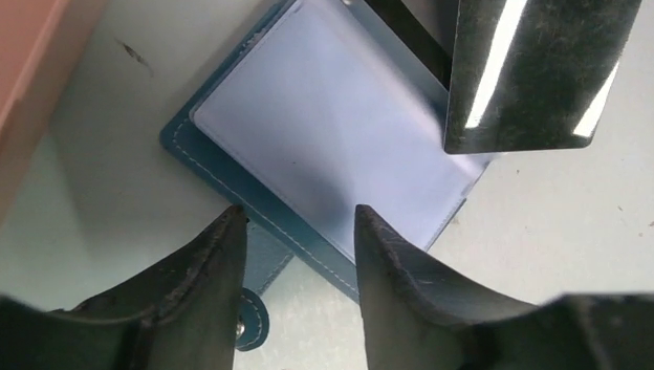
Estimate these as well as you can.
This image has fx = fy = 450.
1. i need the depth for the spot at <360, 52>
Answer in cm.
15 centimeters
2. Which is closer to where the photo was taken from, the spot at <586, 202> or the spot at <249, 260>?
the spot at <249, 260>
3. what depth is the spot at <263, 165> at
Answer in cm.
15 centimeters
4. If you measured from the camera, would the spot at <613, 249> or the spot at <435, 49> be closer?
the spot at <435, 49>
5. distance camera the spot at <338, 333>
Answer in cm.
17 centimeters
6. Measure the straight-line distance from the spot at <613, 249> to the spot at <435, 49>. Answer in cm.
14 centimeters
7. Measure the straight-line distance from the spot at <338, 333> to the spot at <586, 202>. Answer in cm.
13 centimeters
